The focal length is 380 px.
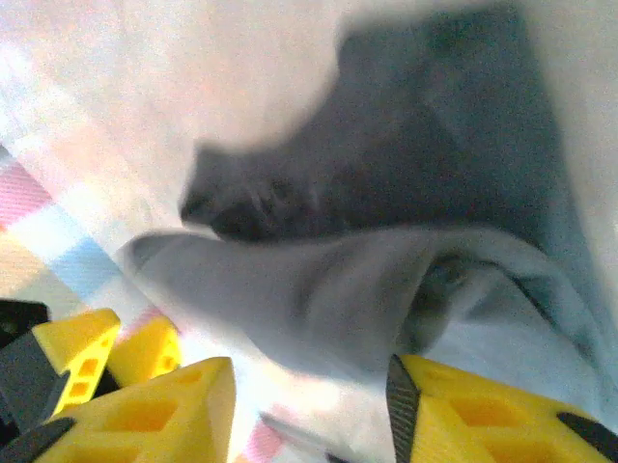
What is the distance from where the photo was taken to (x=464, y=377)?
0.076m

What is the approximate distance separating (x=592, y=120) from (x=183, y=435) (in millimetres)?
147

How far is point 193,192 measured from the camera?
0.319m

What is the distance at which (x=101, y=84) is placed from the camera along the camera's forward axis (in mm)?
291

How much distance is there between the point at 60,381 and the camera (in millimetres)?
187

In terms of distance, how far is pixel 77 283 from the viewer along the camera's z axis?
67.8cm

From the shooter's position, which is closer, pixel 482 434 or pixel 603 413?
pixel 482 434

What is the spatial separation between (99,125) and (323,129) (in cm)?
24.7

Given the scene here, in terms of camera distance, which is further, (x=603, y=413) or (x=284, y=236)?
(x=284, y=236)

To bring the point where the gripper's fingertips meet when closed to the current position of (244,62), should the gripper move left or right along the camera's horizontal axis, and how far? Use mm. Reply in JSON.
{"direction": "left", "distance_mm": 32}

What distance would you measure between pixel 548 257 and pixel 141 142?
298 mm

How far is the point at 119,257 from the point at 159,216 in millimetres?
275

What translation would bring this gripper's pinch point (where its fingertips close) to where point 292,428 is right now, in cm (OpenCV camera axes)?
(-2.5, 33.7, 62.3)

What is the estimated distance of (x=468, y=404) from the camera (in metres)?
0.070

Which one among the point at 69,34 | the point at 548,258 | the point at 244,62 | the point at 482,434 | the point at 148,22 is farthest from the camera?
the point at 69,34

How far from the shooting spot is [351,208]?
217 mm

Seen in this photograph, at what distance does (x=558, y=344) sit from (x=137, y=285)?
0.710 metres

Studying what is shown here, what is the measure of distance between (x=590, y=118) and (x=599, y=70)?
0.050 ft

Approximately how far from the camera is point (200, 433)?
0.222ft

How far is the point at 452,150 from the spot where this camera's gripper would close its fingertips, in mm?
113

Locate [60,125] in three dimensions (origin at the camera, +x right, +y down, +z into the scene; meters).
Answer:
(-0.257, -0.113, 0.395)

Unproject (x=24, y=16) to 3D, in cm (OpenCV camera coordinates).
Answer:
(-21.6, -16.7, 29.1)

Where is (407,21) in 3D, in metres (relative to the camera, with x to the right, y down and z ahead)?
(0.037, -0.076, 0.136)

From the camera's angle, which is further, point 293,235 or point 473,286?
point 293,235

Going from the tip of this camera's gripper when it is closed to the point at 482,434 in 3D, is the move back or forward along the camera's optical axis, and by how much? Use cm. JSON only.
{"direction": "back", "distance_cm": 3.4}

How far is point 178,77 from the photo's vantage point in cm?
23.2

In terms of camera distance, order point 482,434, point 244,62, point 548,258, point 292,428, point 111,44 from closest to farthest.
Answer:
point 482,434 → point 548,258 → point 244,62 → point 111,44 → point 292,428
